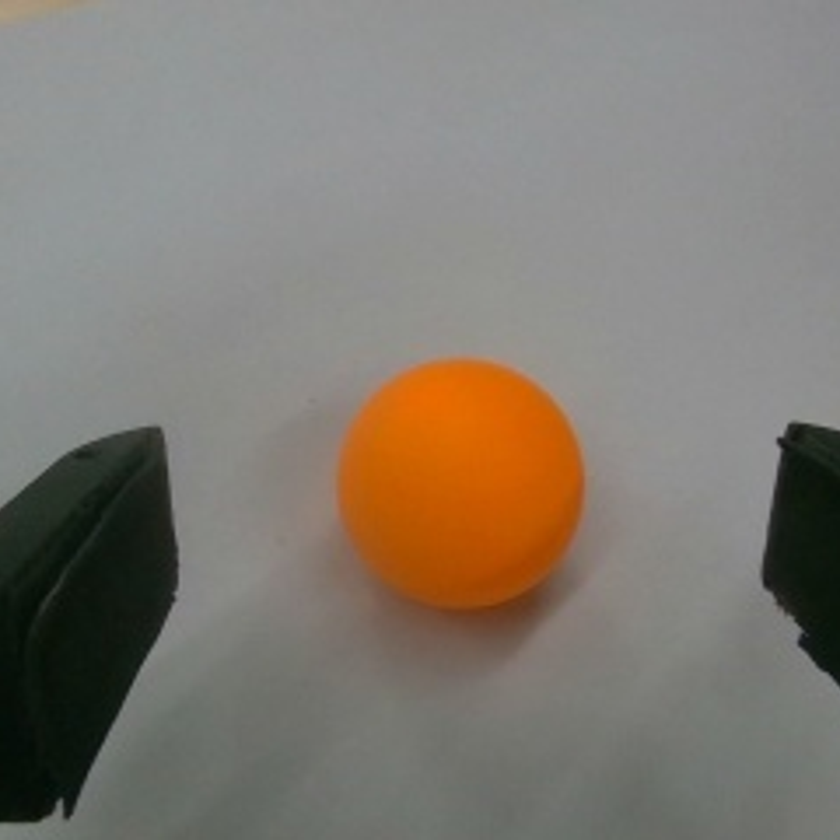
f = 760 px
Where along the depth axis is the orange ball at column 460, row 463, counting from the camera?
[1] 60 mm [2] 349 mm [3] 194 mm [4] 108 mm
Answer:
4
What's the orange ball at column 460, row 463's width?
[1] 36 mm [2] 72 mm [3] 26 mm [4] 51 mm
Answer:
1
